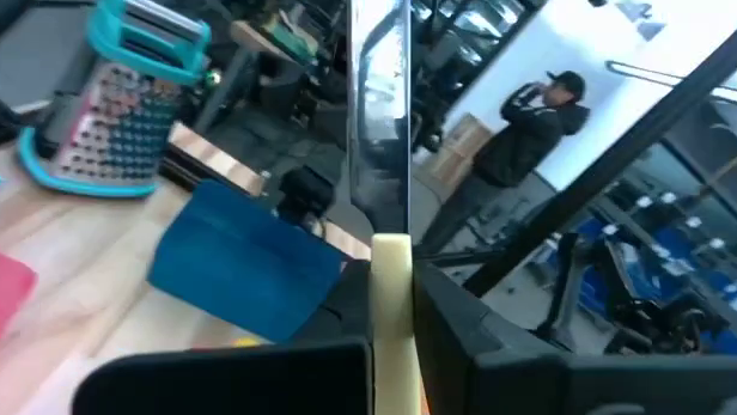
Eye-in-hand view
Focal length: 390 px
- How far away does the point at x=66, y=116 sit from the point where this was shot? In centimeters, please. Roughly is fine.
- The camera is 45 cm from the point at x=66, y=116.
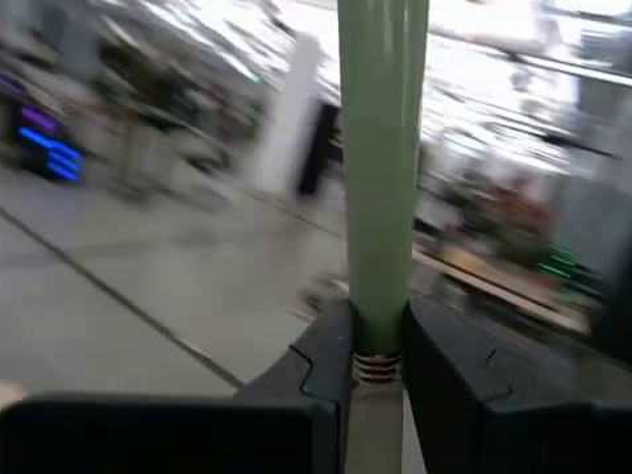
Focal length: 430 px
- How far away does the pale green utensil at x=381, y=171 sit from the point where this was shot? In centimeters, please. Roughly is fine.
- The camera is 8 cm from the pale green utensil at x=381, y=171.
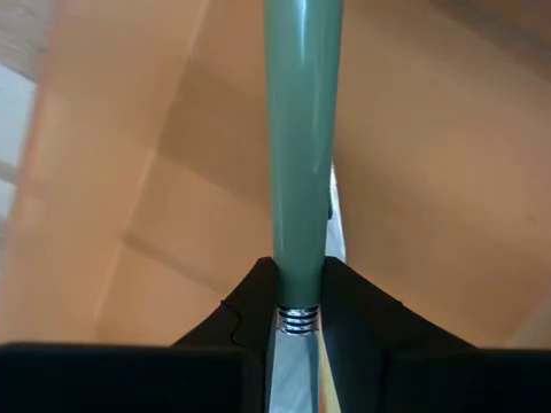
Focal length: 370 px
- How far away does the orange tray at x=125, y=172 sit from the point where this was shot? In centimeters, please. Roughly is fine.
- The camera is 14 cm from the orange tray at x=125, y=172.
